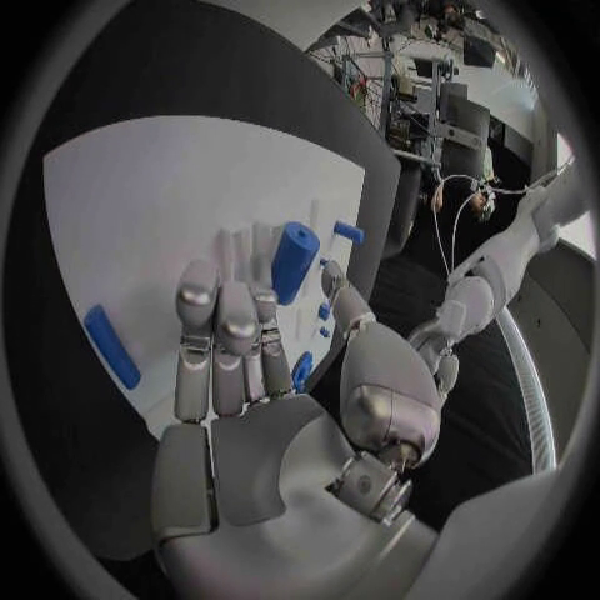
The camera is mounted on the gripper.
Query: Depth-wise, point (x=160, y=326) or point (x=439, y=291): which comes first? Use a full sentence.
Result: Of the two, point (x=160, y=326) and point (x=439, y=291), the one nearest the camera is point (x=160, y=326).
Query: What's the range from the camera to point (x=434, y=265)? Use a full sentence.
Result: The z-distance from the camera to point (x=434, y=265) is 235.8 cm.
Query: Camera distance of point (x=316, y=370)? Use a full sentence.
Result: From the lens, point (x=316, y=370) is about 46.5 cm away.
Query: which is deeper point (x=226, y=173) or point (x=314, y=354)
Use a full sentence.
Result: Comparing point (x=226, y=173) with point (x=314, y=354), the object at greater depth is point (x=314, y=354).
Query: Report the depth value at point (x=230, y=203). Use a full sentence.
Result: The estimated depth of point (x=230, y=203) from the camera is 10.6 cm.
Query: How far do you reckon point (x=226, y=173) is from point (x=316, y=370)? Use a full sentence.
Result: Point (x=316, y=370) lies at a distance from point (x=226, y=173) of about 45.1 cm.
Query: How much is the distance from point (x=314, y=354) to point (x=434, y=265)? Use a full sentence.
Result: A straight line from point (x=314, y=354) to point (x=434, y=265) would be 318.8 cm long.
